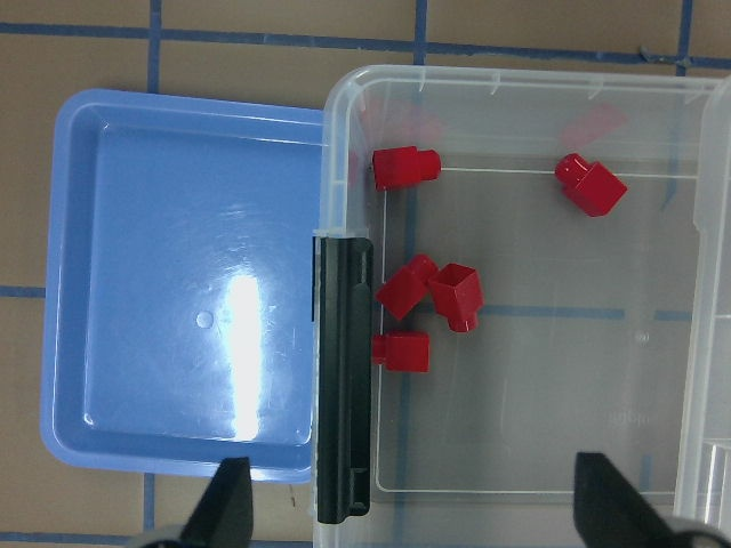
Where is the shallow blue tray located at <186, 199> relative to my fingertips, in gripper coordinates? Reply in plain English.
In the end effector's own frame, reaching the shallow blue tray located at <186, 199> takes a move of 7.1 inches left, 3.6 inches up and 13.2 inches forward.
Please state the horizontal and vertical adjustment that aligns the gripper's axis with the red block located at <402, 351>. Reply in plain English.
The sideways and vertical offset from the gripper's axis to the red block located at <402, 351> is 0.6 inches right and 1.6 inches down.
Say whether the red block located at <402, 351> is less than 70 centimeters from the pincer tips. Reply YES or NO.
YES.
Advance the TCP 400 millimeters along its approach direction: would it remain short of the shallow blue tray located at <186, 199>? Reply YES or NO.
NO.
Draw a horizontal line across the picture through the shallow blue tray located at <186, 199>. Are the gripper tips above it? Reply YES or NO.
NO.
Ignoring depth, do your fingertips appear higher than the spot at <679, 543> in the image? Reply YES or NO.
YES.
